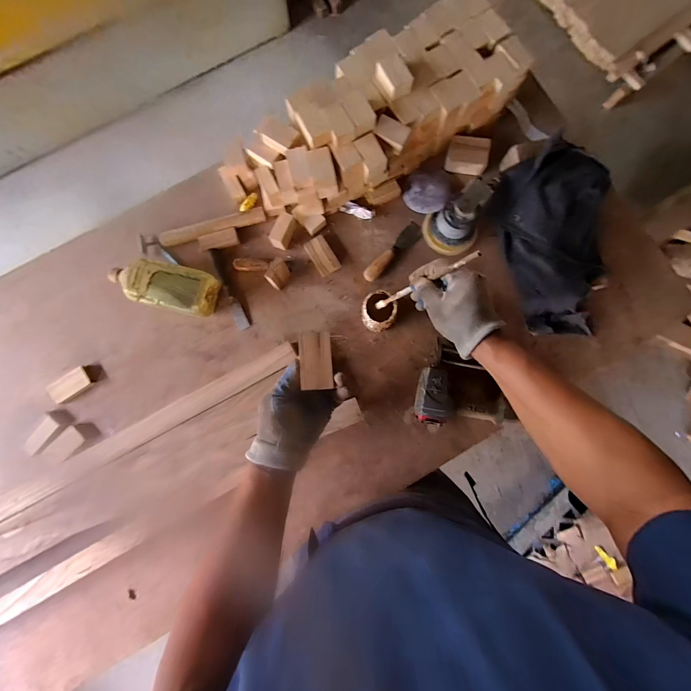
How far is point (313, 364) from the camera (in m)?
0.414
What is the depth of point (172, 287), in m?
0.579
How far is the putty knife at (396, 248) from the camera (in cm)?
65.5
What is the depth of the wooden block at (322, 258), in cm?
65.6
